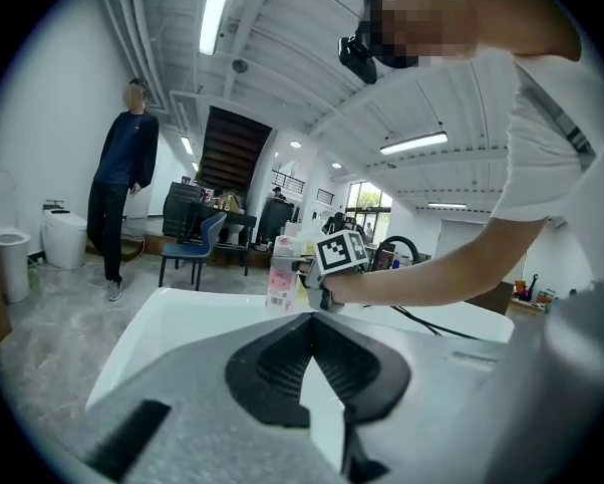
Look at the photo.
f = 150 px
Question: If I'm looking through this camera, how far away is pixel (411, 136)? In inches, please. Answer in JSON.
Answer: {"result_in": 78.4}

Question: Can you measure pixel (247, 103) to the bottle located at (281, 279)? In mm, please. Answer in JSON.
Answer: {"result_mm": 3272}

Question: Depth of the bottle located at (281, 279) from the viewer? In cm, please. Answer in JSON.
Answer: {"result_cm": 35.0}

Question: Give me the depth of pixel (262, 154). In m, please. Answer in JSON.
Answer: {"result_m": 3.234}

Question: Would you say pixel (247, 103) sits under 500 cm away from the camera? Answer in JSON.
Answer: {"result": true}

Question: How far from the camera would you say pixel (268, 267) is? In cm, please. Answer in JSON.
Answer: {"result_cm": 271.4}

